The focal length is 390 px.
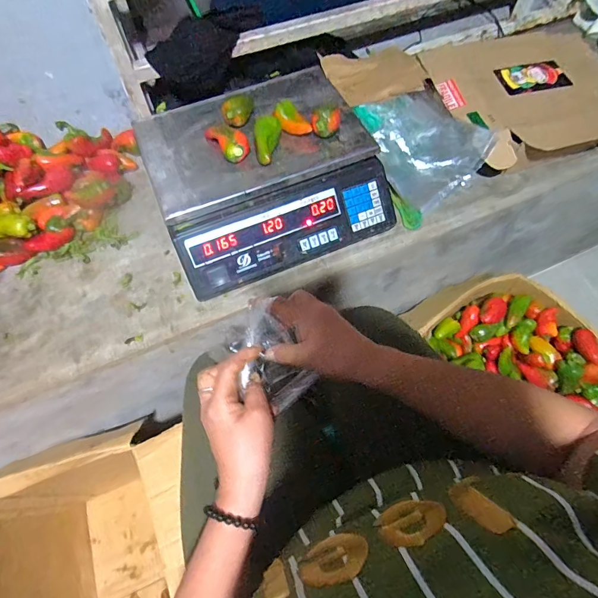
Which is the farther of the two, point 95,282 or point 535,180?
point 535,180

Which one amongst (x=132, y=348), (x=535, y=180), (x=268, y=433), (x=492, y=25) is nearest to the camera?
(x=268, y=433)

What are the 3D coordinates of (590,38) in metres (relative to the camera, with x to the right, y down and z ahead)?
(0.660, -0.590, 0.885)

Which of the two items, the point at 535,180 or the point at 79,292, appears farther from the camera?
the point at 535,180

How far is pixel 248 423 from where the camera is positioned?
344 millimetres

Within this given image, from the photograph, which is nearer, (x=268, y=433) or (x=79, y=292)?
(x=268, y=433)

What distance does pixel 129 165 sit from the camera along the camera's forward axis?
73.0 centimetres

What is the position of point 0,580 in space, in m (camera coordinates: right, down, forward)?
(-0.467, 0.440, 0.611)

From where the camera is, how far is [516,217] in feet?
2.499

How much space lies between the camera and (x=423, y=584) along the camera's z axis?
20.6 centimetres

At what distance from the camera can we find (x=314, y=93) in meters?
0.654

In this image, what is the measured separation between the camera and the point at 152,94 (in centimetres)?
75.4

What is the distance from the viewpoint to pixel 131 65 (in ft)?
2.093

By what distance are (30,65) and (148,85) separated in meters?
0.195

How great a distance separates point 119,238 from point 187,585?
0.527m

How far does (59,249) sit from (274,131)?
1.332 feet

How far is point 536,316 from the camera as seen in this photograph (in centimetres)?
77.9

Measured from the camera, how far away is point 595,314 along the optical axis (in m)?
1.209

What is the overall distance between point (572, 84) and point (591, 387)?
1.825 feet

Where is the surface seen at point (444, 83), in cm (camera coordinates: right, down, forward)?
(27.0, -40.1, 72.8)

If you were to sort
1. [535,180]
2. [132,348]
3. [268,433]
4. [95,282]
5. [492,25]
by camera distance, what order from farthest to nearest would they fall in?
[492,25] → [535,180] → [95,282] → [132,348] → [268,433]

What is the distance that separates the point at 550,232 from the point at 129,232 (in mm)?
875

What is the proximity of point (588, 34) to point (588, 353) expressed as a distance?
29.57 inches
